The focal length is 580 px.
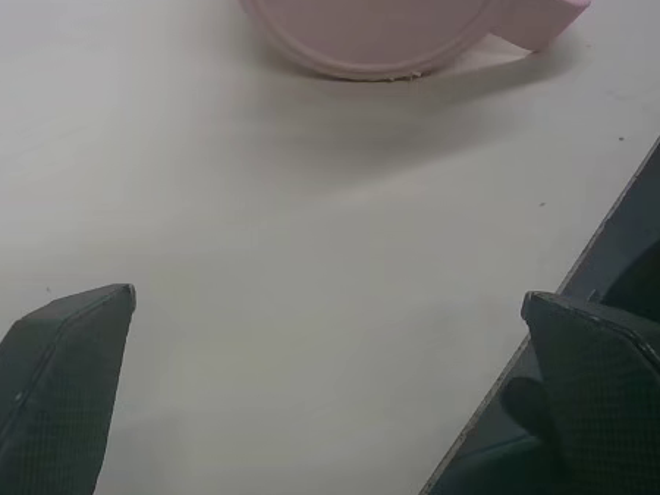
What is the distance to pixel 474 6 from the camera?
147mm

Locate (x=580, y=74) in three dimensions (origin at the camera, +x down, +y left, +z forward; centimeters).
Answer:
(-5.3, -7.6, 18.3)

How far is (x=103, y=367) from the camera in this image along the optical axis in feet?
0.273

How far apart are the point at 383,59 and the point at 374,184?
0.035 metres

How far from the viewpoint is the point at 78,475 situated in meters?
0.072

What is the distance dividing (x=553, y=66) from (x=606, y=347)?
0.131 m

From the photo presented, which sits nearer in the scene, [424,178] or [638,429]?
[638,429]

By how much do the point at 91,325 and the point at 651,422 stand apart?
72 millimetres

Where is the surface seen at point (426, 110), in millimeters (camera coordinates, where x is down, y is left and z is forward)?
(-40, -28, 172)

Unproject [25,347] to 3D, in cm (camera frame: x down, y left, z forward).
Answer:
(1.2, 3.7, 6.6)

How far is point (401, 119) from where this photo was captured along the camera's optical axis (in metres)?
0.170

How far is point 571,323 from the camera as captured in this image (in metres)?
0.086

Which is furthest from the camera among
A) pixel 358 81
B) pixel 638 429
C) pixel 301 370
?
pixel 358 81

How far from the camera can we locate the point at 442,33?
0.154 metres

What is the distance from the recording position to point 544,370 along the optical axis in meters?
0.096

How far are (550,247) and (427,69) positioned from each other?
60mm

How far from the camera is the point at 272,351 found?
12.9cm

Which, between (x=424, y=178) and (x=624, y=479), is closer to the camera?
(x=624, y=479)

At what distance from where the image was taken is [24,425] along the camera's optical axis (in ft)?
0.191

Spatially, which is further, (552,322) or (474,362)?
(474,362)

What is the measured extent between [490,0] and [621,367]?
10.5 cm

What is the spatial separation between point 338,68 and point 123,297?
0.097 m

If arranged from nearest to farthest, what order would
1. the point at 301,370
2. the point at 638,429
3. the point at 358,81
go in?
1. the point at 638,429
2. the point at 301,370
3. the point at 358,81
